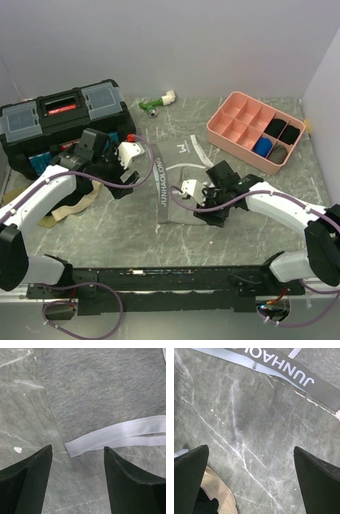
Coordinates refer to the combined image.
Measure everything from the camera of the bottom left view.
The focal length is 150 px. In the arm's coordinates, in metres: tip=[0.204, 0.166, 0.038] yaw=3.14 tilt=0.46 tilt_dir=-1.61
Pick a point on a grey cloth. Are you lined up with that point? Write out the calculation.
Grey cloth: pixel (106, 389)
Where the gripper would land: (77, 435)
Error right in the picture: about 0.032 m
Error up in the picture: about 0.053 m
Picture right, in the arm's axes = (cos(yaw), sin(yaw)) = (cos(3.14), sin(3.14)) = (-1.000, 0.002)
Picture up, in the arm's axes = (-sin(yaw), cos(yaw)) = (-0.002, -1.000)
Move = error right * picture right + error up * picture up = 0.032 * (-1.000, 0.002) + 0.053 * (-0.002, -1.000) = (-0.032, -0.053) m
Target = tip + move = (0.204, 0.166) + (-0.032, -0.053) = (0.172, 0.113) m
Distance to move = sqrt((-0.032)^2 + (-0.053)^2) = 0.062 m
Lined up (within 0.02 m)? 0.062 >= 0.02, so no
